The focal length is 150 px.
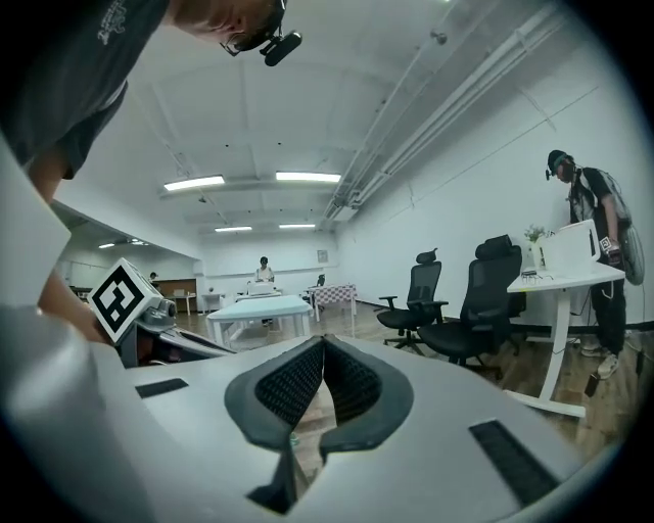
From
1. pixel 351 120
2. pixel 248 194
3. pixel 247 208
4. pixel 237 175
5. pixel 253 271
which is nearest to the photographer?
pixel 351 120

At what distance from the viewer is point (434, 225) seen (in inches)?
87.31

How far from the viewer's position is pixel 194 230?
191.16 inches

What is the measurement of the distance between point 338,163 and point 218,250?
5.364 m

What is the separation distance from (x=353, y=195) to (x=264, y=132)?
2469mm

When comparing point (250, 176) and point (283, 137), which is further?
point (250, 176)

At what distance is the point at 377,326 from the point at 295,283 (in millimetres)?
3944

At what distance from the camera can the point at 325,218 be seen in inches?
204.01

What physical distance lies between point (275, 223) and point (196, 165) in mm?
3176

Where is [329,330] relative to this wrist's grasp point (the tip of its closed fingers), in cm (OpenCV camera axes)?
(9.5, 124.1, 255.3)

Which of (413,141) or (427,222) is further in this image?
(427,222)

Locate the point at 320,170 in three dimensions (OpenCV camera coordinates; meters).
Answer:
(-0.109, -2.231, 3.530)

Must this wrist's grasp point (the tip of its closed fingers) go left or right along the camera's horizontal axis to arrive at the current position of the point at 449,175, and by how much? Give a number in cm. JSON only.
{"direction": "right", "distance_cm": 190.1}

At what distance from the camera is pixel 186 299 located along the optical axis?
4584 mm

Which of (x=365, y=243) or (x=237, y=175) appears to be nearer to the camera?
(x=237, y=175)

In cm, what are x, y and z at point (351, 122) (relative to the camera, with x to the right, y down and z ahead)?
(49.0, -256.3, 229.2)

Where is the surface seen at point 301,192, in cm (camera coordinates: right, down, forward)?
(-65.4, -192.8, 420.6)

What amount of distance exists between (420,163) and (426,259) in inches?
75.54

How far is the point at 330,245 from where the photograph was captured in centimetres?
629.2

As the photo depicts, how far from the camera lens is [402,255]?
304.1 centimetres

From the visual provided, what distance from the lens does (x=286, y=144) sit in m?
2.656

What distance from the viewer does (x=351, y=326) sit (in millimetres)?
2758

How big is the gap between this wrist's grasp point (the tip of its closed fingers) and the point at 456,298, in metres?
2.739

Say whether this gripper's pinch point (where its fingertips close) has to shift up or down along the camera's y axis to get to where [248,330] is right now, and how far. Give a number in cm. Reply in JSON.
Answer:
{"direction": "down", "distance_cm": 79.5}

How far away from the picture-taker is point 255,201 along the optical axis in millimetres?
4372

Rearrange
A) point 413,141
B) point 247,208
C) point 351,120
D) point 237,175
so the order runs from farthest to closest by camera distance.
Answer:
point 247,208 → point 237,175 → point 351,120 → point 413,141

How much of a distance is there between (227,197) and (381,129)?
425.4 centimetres
